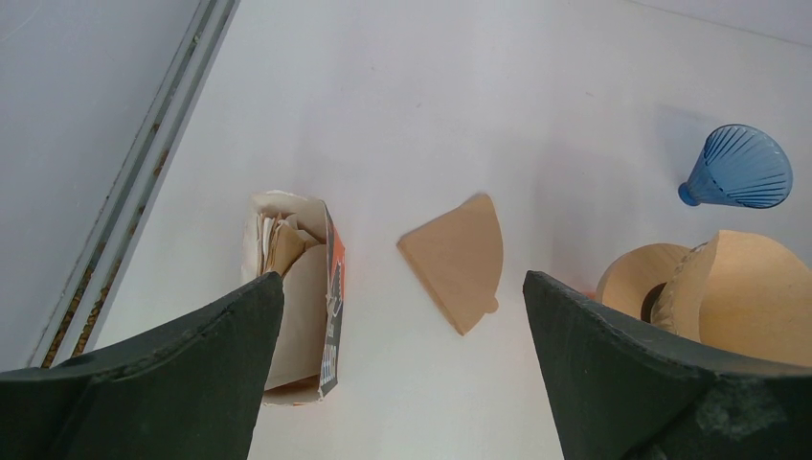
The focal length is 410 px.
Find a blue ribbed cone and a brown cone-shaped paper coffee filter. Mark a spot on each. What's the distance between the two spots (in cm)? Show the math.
Blue ribbed cone: pixel (742, 170), depth ≈ 44.3 cm
Brown cone-shaped paper coffee filter: pixel (452, 248), depth ≈ 43.2 cm
Gap across the image ≈ 32.8 cm
Depth gap = 44.3 - 43.2 = 1.1 cm
Distance = √(gap across the image² + depth gap²) = √(32.8² + 1.1²) = 32.8 cm
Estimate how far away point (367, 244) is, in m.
0.424
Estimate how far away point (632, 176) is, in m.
0.490
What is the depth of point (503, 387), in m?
0.398
